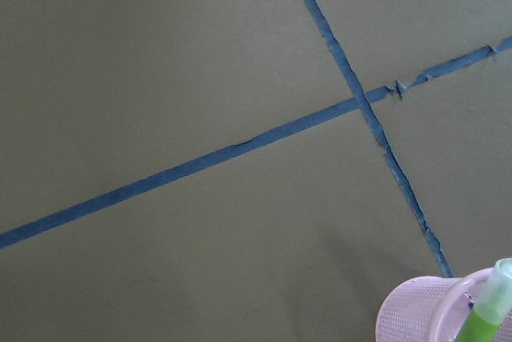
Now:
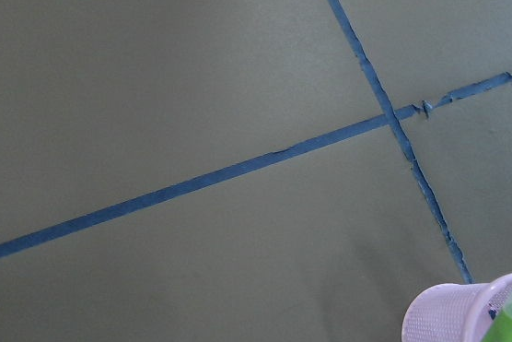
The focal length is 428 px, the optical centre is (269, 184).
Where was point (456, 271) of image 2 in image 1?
[433, 263]
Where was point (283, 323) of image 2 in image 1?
[248, 325]
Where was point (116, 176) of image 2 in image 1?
[67, 177]
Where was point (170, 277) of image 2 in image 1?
[128, 282]
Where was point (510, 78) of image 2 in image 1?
[491, 52]
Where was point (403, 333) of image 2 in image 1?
[377, 331]
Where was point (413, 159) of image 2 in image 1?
[385, 145]
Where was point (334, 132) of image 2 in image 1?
[300, 119]
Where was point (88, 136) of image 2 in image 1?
[37, 136]
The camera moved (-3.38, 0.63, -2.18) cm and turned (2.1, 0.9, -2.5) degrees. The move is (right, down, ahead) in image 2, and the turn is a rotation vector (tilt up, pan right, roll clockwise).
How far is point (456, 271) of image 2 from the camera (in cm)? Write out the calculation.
Match in image 1: (433, 263)
Lens distortion: small
With the camera's turn undone = (433, 263) rotated by (-2.1, -0.9, 2.5) degrees = (423, 286)
Shift in x = 423 − 456 = -33 px
Pixels from centre = 423 − 269 = 154 px
Depth = (focal length × move right − pixels from centre × move ahead) / shift = (428 × (-3.38) − 154 × (-2.18)) / (-33) = (-1446.64 − (-335.72)) / (-33) = -1110.92 / (-33) = 33.7 cm
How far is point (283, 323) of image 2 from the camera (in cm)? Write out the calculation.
Match in image 1: (248, 325)
Lens distortion: small
With the camera's turn undone = (248, 325) rotated by (-2.1, -0.9, 2.5) degrees = (234, 342)
Shift in x = 234 − 283 = -49 px
Pixels from centre = 234 − 269 = -35 px
Depth = (focal length × move right − pixels from centre × move ahead) / shift = (428 × (-3.38) − (-35) × (-2.18)) / (-49) = (-1446.64 − 76.3) / (-49) = -1522.94 / (-49) = 31.1 cm
